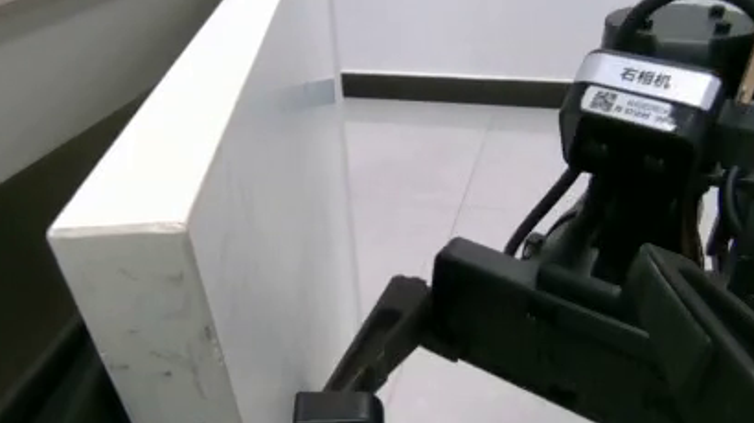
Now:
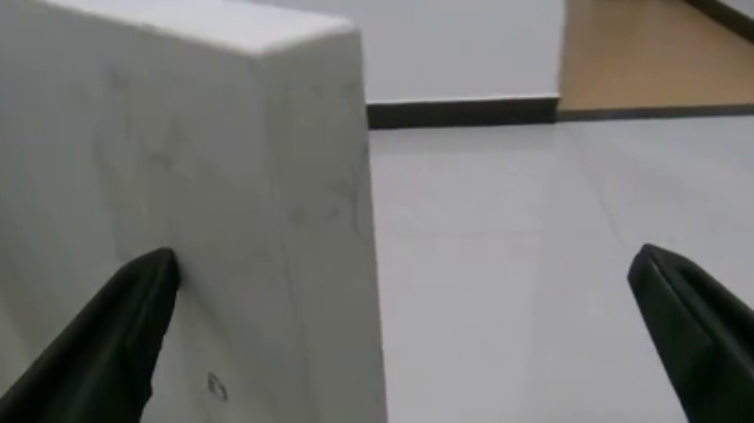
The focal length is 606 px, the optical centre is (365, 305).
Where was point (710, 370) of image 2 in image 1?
on the gripper
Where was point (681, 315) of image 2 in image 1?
on the gripper
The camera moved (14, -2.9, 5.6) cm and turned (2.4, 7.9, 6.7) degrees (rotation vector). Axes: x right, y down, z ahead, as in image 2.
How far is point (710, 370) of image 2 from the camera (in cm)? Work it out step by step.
In image 1: it moves with the camera, so can't triangulate
Depth ≈ 9.0 cm
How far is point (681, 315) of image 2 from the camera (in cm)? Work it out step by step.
In image 1: it moves with the camera, so can't triangulate
Depth ≈ 9.8 cm
